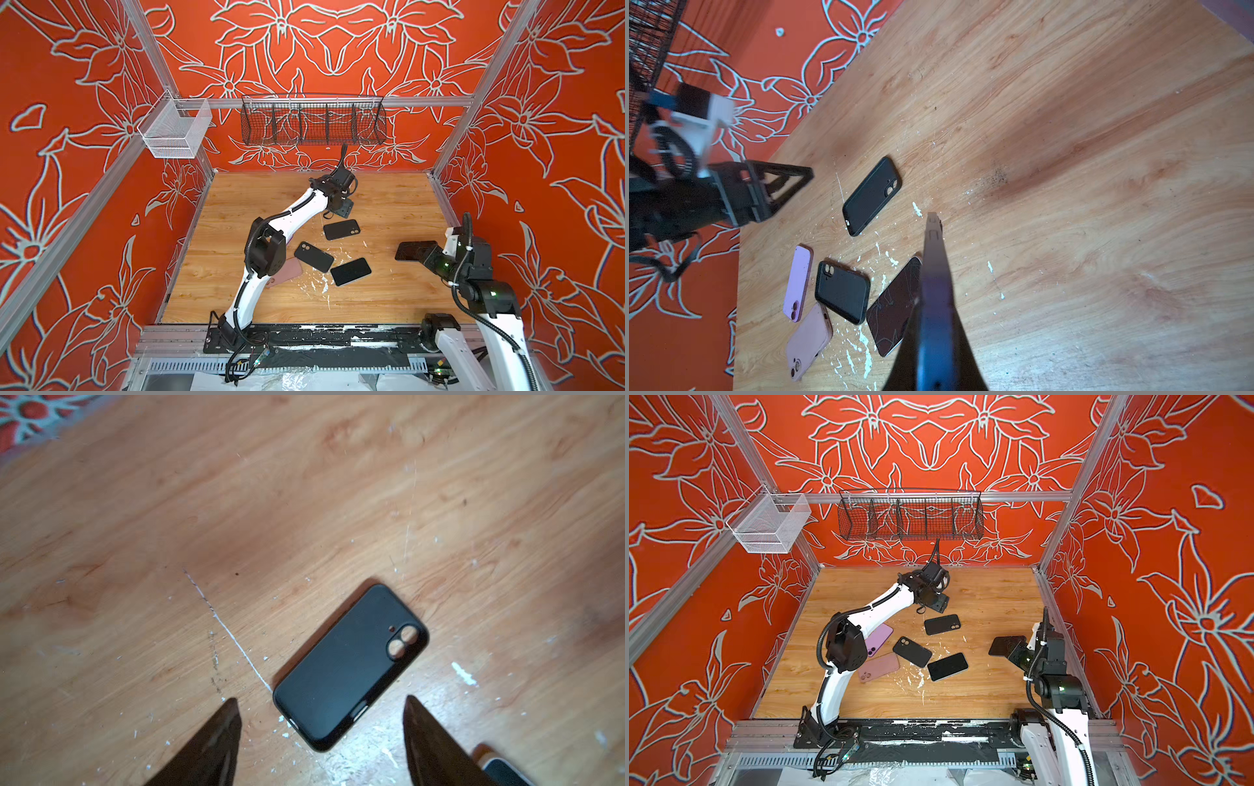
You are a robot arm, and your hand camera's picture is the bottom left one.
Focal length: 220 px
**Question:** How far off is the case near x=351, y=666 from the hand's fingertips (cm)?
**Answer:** 12.7

